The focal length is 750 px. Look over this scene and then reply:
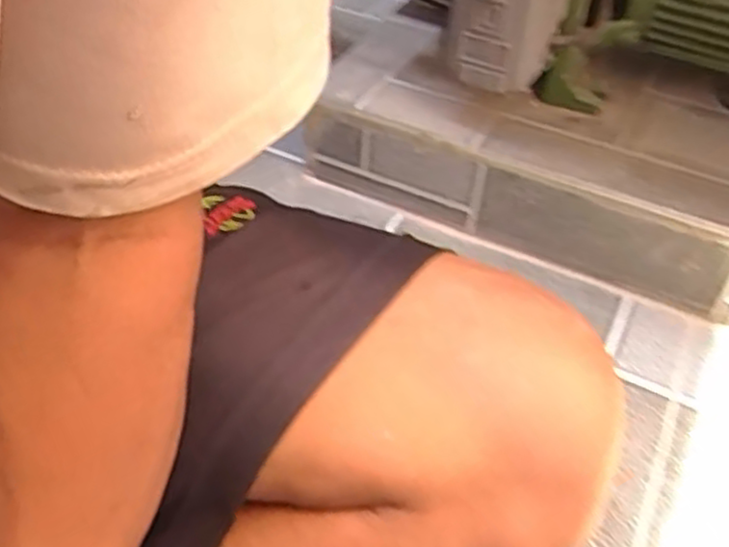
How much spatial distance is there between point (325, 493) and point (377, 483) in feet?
0.072

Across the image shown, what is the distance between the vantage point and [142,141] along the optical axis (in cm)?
23.3

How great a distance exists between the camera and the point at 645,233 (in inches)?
21.64

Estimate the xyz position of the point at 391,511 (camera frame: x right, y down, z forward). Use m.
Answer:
(0.011, 0.099, 0.311)

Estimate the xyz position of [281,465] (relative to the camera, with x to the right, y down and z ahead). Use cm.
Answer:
(-3.4, 7.8, 30.4)

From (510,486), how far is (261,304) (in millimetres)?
131

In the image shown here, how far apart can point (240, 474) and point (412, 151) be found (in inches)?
14.02

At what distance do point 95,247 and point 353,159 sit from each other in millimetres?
395

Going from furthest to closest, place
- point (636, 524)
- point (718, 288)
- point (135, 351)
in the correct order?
point (718, 288), point (636, 524), point (135, 351)

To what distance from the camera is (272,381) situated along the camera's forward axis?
1.013ft

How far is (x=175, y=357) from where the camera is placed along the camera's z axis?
283mm

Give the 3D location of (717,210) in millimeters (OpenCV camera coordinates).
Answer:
(246, -44, 523)

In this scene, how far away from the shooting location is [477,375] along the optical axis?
1.017ft

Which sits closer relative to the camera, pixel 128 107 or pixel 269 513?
pixel 128 107

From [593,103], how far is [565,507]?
0.394 m

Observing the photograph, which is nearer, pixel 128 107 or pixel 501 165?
pixel 128 107

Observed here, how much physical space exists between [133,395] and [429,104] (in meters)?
0.404

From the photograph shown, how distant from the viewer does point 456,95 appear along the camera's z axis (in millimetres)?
614

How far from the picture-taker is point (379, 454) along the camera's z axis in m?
0.303

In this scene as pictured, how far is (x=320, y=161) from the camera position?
65.0 centimetres

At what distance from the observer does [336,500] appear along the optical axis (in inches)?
12.22

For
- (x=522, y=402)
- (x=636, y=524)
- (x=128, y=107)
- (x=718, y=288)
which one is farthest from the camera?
(x=718, y=288)

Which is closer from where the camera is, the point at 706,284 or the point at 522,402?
the point at 522,402
